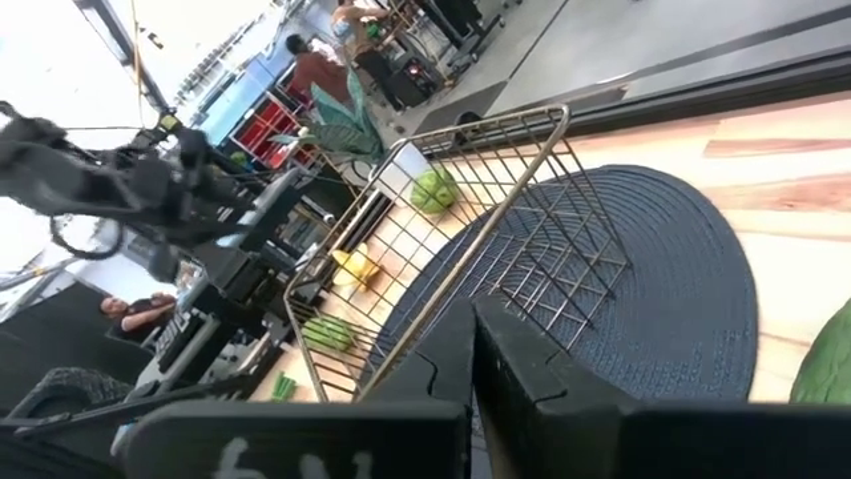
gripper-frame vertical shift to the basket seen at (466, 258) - down: 1 inch
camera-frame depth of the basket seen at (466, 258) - 9 inches
